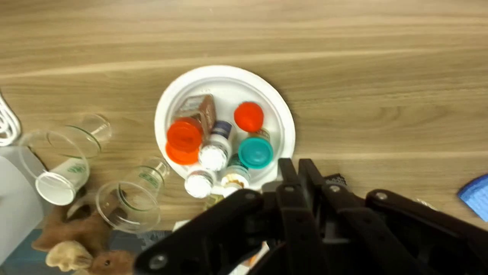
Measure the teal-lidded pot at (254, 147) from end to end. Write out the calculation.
Real span ≈ 5.4 cm
Opposite edges: (251, 132), (259, 168)
Span in the image = √((259 - 251)² + (168 - 132)²) = 37 px
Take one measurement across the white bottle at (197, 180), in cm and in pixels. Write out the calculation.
Real span ≈ 4.0 cm
Opposite edges: (187, 176), (212, 187)
Span in the image = √((212 - 187)² + (187 - 176)²) = 27 px
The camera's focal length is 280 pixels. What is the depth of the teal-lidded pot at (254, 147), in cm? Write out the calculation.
Distance = focal length × real span / span in the image = 280 × 5.4 / 37 = 40.9 cm
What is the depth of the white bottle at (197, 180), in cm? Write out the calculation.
Distance = focal length × real span / span in the image = 280 × 4.0 / 27 = 41.5 cm
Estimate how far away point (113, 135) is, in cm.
48.0
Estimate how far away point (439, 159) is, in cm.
43.8
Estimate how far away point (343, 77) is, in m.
0.396
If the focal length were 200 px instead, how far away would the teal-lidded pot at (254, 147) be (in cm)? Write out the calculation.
Distance = focal length × real span / span in the image = 200 × 5.4 / 37 = 29.2 cm
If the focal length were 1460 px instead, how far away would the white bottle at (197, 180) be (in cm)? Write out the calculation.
Distance = focal length × real span / span in the image = 1460 × 4.0 / 27 = 216.3 cm
